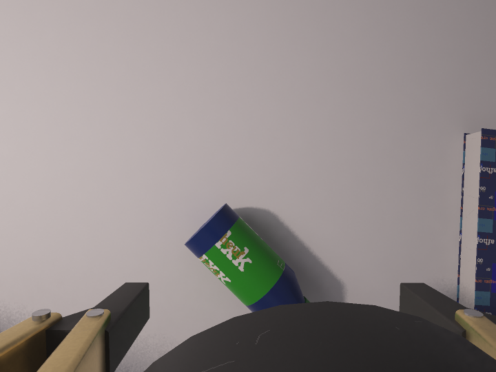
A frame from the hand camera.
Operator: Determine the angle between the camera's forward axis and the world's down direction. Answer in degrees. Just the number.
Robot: 7
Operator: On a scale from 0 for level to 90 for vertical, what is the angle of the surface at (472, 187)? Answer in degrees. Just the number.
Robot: 90
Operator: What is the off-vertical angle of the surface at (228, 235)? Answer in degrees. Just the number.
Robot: 73
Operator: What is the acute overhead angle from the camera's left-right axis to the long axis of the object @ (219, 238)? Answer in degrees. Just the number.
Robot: 45
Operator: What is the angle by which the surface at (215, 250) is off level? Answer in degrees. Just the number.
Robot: 18
